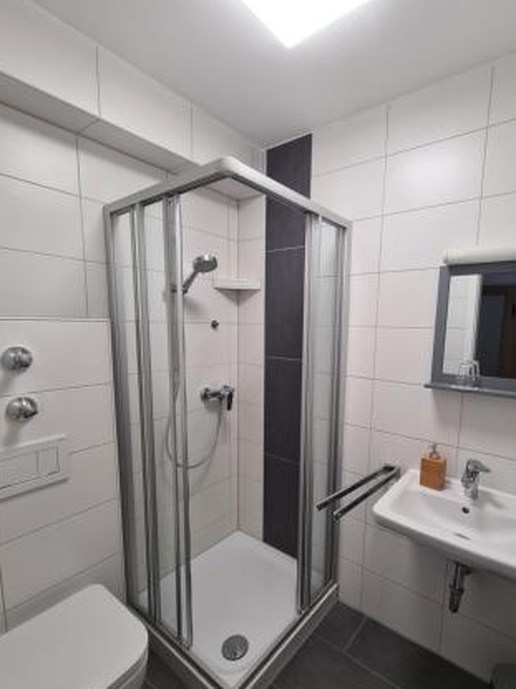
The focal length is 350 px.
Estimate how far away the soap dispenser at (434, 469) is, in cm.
141.2
